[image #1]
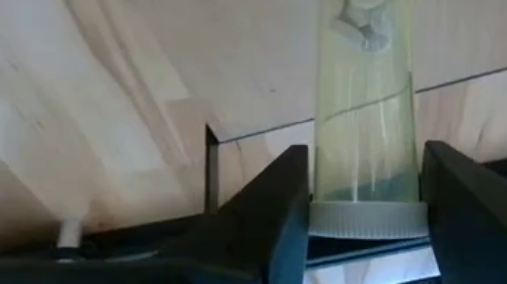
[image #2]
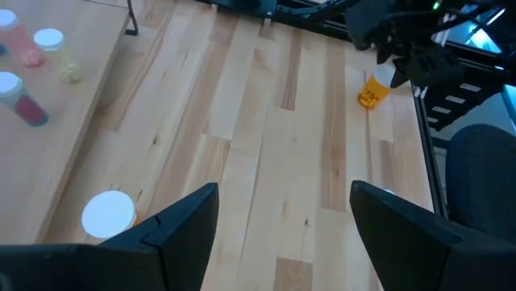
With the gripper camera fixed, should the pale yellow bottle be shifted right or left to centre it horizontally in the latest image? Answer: right
